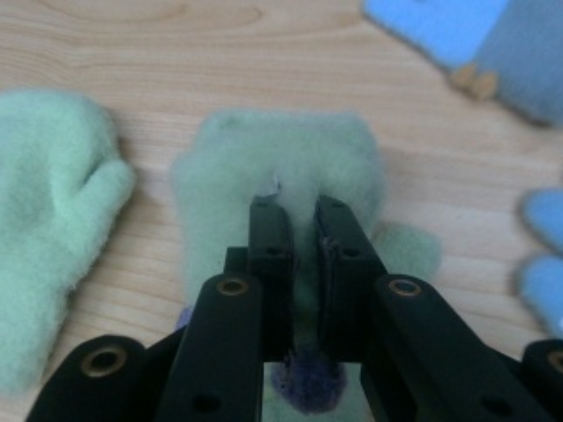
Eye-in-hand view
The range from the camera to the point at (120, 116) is 17 cm.
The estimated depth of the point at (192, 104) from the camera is 17 cm.
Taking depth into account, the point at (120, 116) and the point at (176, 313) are 10 cm apart.
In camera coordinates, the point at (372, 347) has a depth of 7 cm.
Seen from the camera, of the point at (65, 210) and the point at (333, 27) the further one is the point at (333, 27).
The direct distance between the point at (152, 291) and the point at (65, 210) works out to 4 cm.
